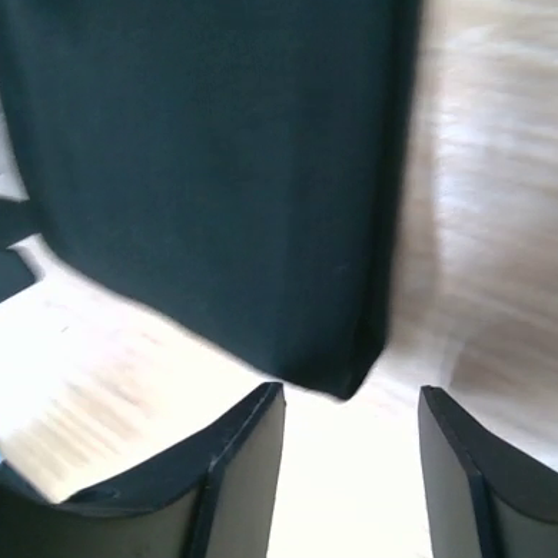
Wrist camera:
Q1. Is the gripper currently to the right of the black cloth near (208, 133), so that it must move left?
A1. yep

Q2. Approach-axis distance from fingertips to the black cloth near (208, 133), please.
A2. 5.8 centimeters in the pointing direction.

